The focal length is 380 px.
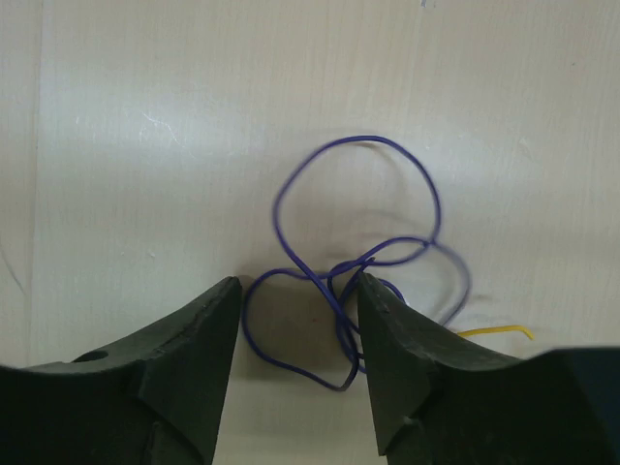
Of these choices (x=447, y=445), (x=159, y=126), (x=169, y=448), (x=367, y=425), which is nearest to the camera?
(x=447, y=445)

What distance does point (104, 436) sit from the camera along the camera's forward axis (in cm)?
6.1

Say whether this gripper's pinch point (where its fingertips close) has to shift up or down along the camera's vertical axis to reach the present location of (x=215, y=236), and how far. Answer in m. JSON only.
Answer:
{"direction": "up", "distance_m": 0.019}

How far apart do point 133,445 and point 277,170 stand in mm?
105

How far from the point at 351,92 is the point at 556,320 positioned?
0.426 ft

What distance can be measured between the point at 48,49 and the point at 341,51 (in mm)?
109

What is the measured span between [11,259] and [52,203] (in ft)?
0.09

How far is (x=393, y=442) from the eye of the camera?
4.10 inches

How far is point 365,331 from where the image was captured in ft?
0.45

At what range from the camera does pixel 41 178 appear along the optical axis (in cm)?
14.7

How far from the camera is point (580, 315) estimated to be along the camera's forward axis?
16.4cm

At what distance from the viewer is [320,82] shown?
146mm

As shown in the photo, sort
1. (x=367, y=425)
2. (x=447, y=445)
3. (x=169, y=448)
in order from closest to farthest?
(x=447, y=445)
(x=169, y=448)
(x=367, y=425)

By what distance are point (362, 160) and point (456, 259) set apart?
5.6 cm

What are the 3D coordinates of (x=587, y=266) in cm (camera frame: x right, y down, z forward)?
(11.7, 1.3, 16.1)

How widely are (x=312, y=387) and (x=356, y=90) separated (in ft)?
0.40

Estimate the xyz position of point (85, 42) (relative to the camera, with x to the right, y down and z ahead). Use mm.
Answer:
(-84, -72, 141)

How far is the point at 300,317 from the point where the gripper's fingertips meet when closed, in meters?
0.02

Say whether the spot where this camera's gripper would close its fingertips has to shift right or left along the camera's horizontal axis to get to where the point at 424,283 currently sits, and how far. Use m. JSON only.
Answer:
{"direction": "right", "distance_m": 0.052}

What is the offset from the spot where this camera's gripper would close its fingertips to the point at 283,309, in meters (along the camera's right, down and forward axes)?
(-0.007, 0.011, 0.009)

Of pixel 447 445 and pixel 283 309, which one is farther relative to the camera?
pixel 283 309

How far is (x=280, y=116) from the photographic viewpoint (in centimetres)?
14.7

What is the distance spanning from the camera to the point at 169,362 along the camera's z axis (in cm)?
8.1

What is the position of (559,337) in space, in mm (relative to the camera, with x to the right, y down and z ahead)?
(108, 44, 165)

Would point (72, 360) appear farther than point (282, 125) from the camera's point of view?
No

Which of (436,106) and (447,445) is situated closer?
(447,445)

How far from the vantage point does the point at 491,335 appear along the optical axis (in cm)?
16.3
